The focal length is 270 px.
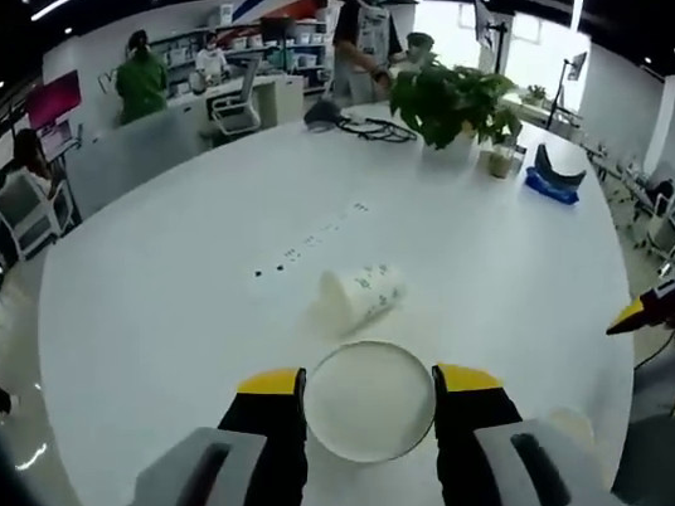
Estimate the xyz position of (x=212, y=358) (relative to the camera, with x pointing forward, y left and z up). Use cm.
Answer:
(27.9, 15.3, -12.6)

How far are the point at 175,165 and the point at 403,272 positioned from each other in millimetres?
765

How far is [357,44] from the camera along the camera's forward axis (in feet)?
3.620

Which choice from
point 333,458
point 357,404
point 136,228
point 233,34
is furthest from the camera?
point 233,34

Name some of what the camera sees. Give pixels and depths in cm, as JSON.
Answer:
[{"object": "paper cup", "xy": [369, 400], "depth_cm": 8.8}]

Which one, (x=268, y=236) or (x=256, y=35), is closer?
(x=268, y=236)

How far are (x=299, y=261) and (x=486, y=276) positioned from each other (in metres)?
0.288

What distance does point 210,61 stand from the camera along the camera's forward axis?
264.6 cm

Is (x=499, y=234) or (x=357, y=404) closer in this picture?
(x=357, y=404)

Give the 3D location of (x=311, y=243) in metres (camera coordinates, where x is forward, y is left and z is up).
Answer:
(0.425, 0.041, 0.015)

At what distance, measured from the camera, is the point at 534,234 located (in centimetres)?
43.4

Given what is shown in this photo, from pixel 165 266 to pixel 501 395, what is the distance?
0.477 meters

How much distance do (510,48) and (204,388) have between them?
6011 millimetres

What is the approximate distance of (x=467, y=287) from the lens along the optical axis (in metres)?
0.350

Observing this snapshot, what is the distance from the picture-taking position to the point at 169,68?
3005mm

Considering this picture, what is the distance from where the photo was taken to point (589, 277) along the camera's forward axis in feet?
1.109

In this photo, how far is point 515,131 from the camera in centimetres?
53.0

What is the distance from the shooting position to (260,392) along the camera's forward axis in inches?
3.41
